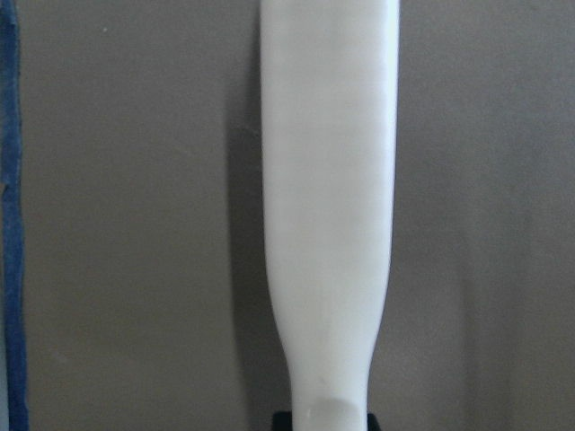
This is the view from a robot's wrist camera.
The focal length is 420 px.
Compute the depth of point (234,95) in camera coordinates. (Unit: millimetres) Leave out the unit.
190
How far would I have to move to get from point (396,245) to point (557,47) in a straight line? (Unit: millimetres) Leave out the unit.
116
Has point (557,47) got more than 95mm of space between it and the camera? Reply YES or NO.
YES
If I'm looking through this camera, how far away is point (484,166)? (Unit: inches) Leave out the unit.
7.5
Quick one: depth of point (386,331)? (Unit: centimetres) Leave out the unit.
19.4
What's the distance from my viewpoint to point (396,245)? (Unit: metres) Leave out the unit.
0.193
